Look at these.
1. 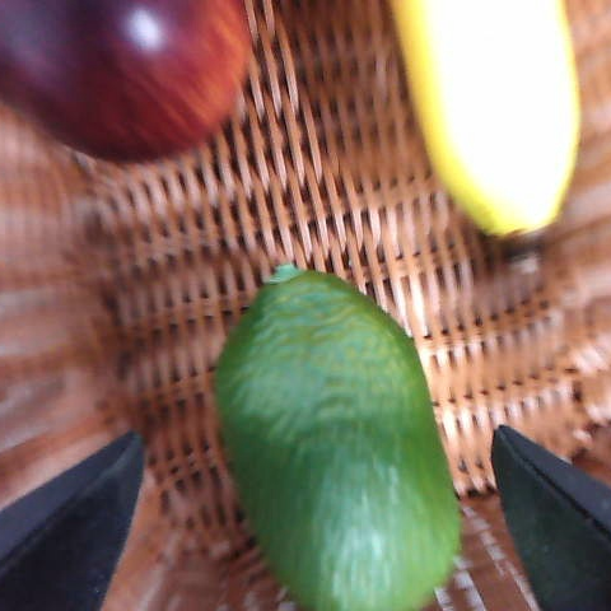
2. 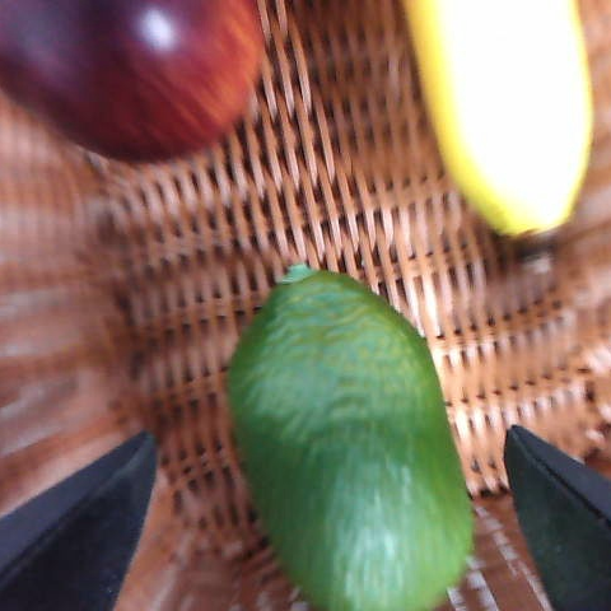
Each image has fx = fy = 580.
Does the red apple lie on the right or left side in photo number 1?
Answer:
left
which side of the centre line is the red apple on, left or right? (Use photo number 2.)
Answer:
left
